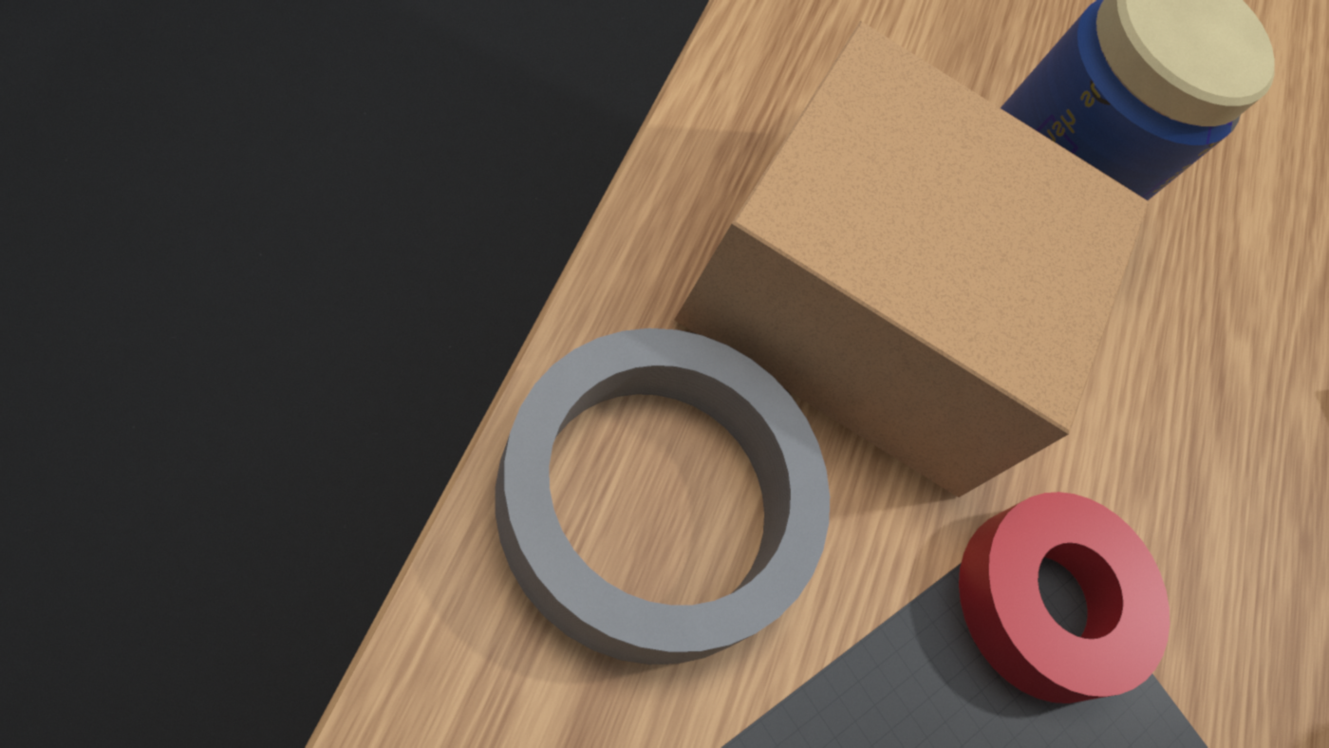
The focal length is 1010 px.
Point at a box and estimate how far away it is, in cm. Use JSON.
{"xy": [923, 268], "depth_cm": 31.2}
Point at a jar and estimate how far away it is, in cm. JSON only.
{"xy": [1148, 85], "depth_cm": 34.0}
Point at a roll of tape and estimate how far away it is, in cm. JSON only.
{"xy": [749, 422], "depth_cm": 33.2}
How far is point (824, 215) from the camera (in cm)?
31.1
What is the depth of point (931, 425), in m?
0.33
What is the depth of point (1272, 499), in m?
0.40
